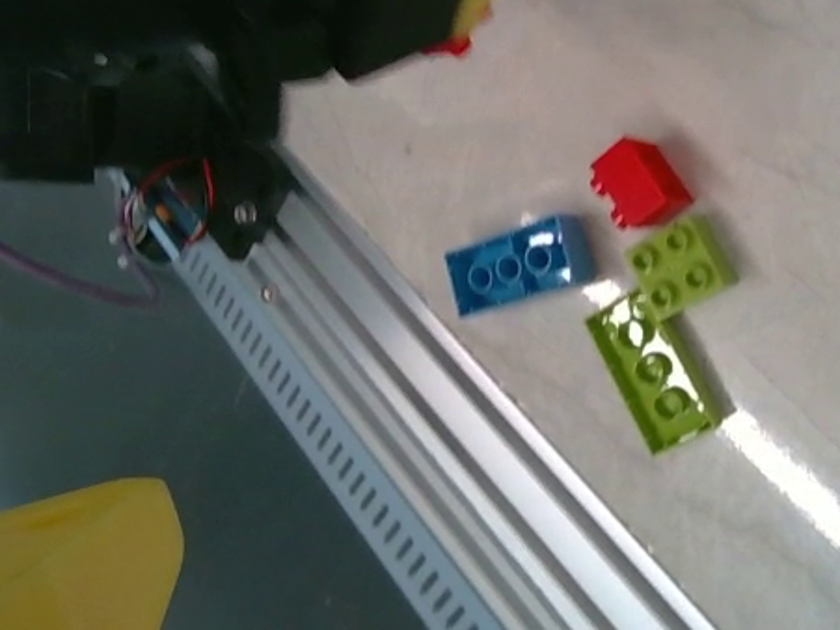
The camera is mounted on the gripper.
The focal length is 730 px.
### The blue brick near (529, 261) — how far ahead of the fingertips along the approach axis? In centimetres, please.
21.4 centimetres

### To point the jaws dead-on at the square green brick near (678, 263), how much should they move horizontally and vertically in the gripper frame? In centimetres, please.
Right 5.6 centimetres and down 6.3 centimetres

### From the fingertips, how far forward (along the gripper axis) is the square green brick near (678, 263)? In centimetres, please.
18.4 centimetres

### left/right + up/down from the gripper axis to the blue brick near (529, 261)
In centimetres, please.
Left 0.2 centimetres and down 7.8 centimetres

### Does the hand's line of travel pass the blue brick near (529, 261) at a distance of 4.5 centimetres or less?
No

